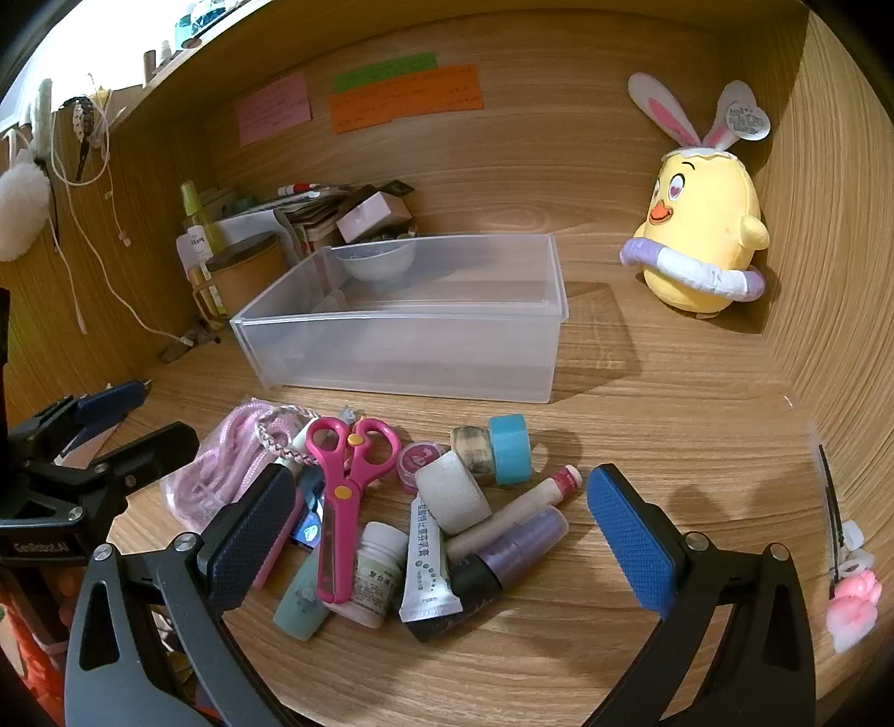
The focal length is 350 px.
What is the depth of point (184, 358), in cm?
38.7
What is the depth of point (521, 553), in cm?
13.6
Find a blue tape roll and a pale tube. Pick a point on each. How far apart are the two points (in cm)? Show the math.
Blue tape roll: pixel (510, 443), depth ≈ 17.3 cm
Pale tube: pixel (429, 596), depth ≈ 11.3 cm
Gap across the image ≈ 6.4 cm
Depth gap = 17.3 - 11.3 = 6.0 cm
Straight-line distance = √(gap across the image² + depth gap²) = √(6.4² + 6.0²) = 8.8 cm
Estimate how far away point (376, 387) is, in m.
0.267
